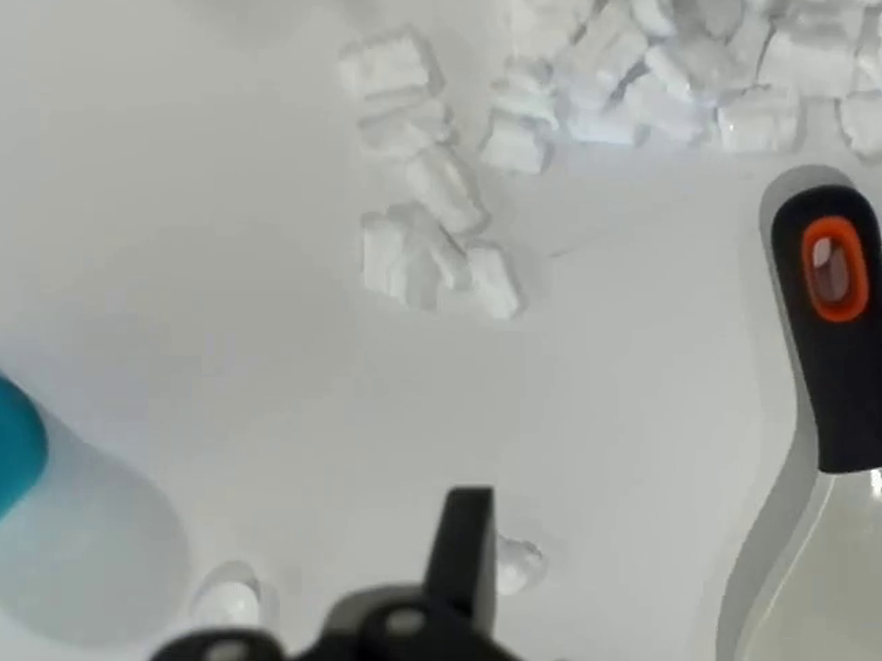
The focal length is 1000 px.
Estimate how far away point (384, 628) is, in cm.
11.3
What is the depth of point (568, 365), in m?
0.398
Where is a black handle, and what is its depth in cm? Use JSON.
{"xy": [828, 257], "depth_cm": 34.8}
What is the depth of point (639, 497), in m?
0.415
